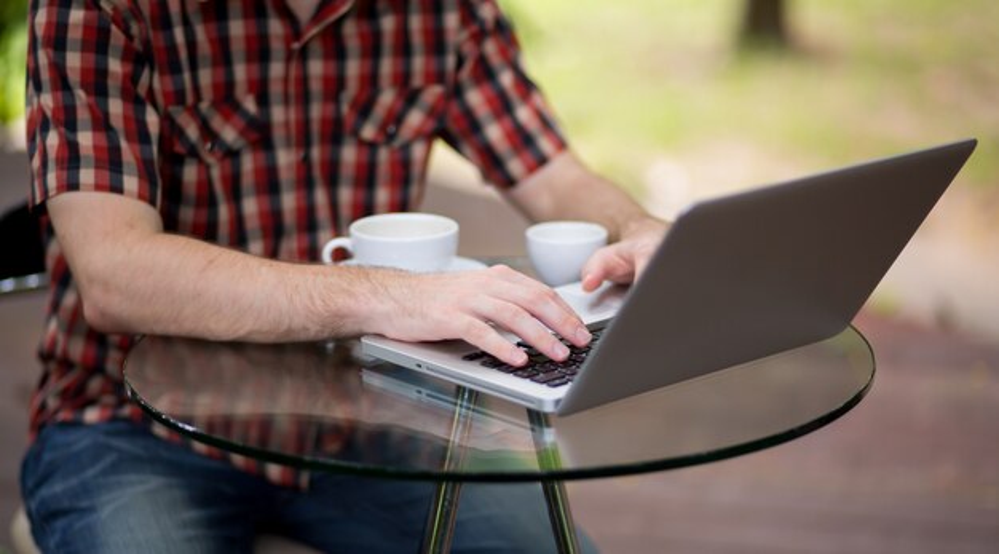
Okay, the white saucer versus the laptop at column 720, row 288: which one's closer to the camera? the laptop
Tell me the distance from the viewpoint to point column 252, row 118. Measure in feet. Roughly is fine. 7 ft
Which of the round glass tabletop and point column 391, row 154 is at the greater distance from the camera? point column 391, row 154
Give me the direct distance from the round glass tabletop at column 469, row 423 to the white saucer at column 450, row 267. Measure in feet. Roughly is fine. 1 ft
